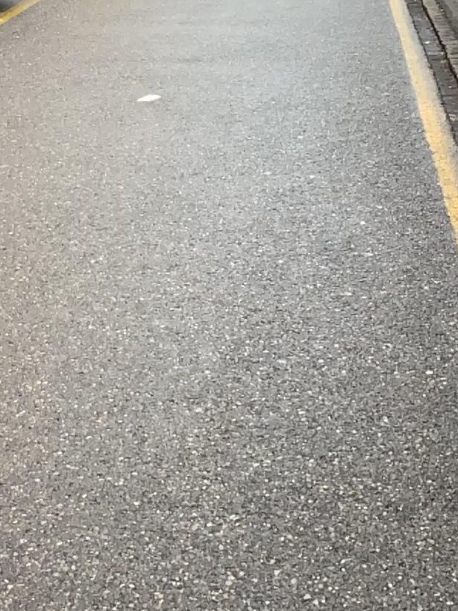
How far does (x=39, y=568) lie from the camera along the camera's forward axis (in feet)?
8.66

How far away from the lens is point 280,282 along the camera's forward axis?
4188 mm

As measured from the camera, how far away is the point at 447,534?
2727 millimetres

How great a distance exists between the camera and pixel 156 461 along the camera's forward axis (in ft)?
10.0

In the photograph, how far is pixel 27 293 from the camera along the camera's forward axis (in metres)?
4.14

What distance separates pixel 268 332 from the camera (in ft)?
12.4

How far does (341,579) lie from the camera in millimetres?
2579

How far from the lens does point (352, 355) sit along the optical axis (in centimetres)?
364

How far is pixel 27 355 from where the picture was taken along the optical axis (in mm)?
3673
